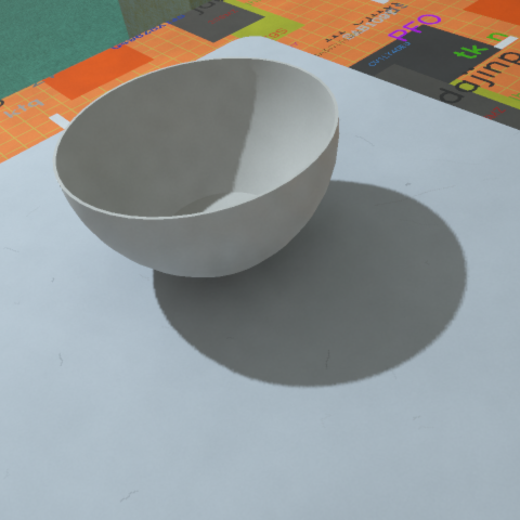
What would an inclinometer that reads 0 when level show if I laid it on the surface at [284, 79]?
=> 85 degrees.
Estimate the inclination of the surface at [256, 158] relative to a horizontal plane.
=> 50 degrees.
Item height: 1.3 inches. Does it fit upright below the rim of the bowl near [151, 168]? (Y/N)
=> Y.
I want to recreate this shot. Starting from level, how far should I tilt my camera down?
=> 42 degrees.
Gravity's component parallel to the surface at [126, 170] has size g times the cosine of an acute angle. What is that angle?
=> 31 degrees.
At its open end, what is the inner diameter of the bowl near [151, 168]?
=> 4.2 inches.
